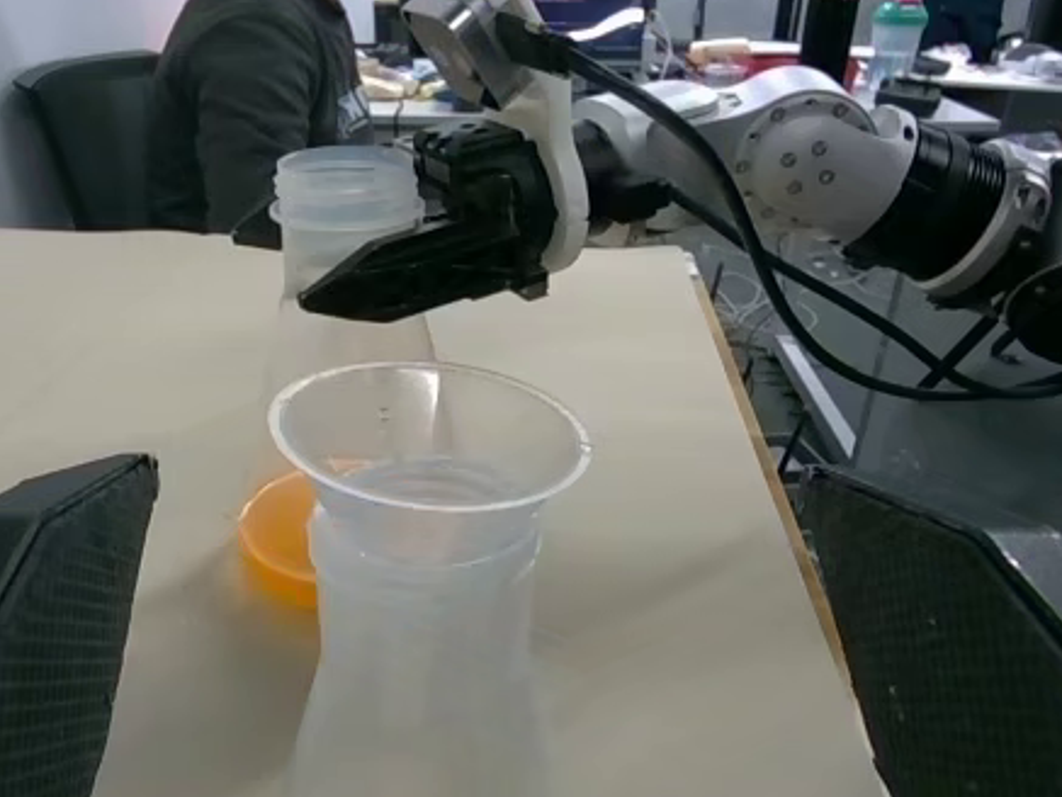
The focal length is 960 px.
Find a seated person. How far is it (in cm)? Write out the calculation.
Pixel: (283, 40)
Edges: (177, 18), (354, 51)
Size in pixels = sqrt((354 - 177)**2 + (51 - 18)**2) = 180 px
Physical size ~ 17.6 cm
Distance from the camera = focal length * physical size / size in pixels = 960 * 17.6 / 180 = 93.9 cm
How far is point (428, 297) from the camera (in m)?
0.321
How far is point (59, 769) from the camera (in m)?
0.073
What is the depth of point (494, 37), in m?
0.291
